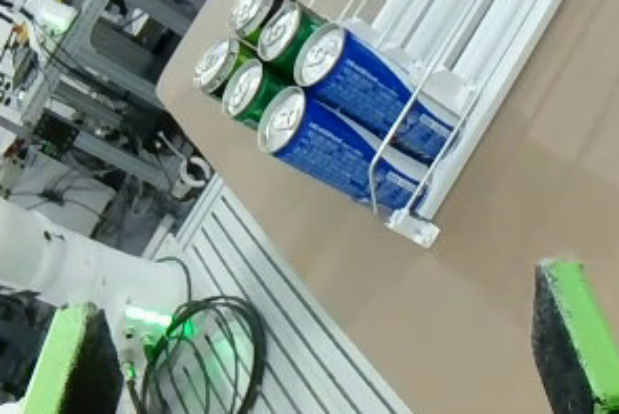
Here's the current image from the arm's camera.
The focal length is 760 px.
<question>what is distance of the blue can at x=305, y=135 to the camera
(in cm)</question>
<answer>52.2 cm</answer>
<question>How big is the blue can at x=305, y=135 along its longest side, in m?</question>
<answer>0.128 m</answer>
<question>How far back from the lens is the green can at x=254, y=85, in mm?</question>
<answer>568 mm</answer>
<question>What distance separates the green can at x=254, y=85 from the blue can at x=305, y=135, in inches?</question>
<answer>2.8 in</answer>
